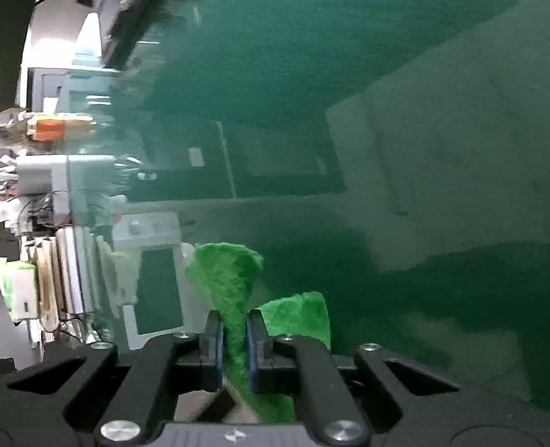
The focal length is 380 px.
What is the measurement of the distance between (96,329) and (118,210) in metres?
0.226

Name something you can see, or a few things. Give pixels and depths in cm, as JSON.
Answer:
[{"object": "fuzzy green cloth", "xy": [231, 288], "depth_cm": 13.2}]

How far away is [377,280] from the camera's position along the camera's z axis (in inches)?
6.03

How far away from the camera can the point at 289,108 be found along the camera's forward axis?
0.185m

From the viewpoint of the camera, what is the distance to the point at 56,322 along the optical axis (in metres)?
0.531

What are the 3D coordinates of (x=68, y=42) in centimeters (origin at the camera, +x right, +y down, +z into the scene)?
(-97.0, -88.6, 148.3)

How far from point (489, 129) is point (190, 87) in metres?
0.205

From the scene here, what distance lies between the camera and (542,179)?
0.100 metres

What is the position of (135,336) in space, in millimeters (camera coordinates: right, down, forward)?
(-146, 120, 371)

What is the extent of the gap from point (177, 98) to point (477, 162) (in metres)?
0.220

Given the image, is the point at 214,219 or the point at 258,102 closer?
the point at 258,102

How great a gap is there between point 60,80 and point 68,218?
99.4 centimetres

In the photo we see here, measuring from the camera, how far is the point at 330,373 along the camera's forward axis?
76 millimetres

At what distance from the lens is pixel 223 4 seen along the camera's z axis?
0.713ft

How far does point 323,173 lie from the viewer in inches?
6.78

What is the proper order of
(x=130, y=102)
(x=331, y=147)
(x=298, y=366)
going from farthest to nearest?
(x=130, y=102)
(x=331, y=147)
(x=298, y=366)

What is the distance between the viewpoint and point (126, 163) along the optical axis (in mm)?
354

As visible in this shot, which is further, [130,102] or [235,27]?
[130,102]
